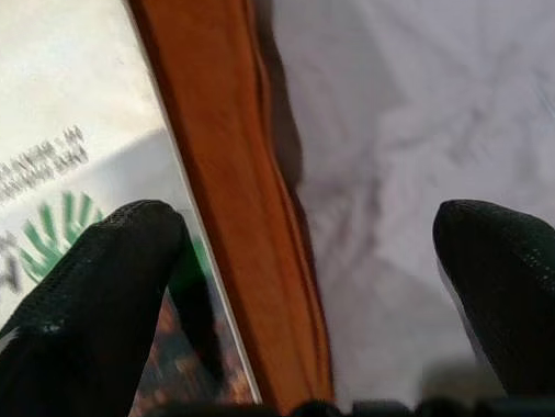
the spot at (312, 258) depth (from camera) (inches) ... 6.2
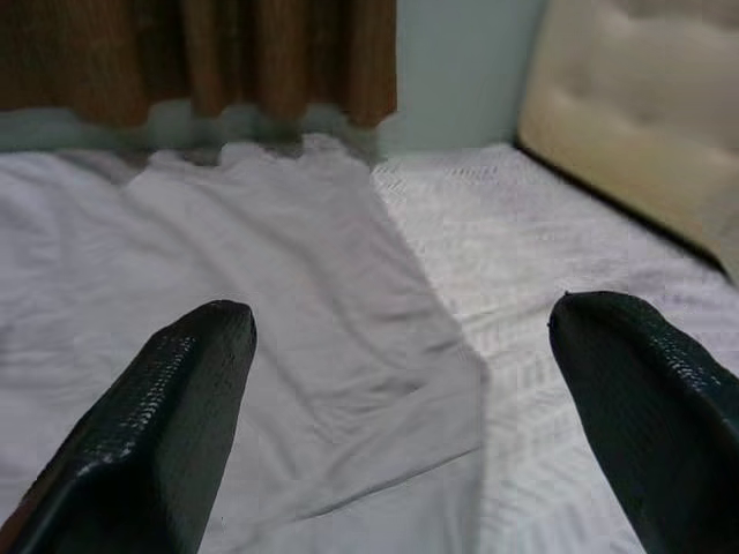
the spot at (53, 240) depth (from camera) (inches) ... 23.6
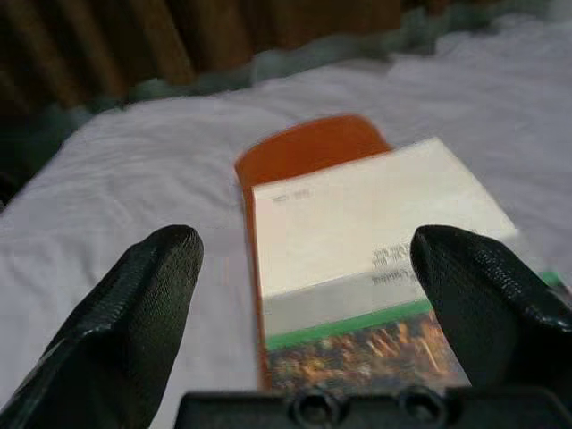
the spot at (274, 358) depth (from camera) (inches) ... 9.3
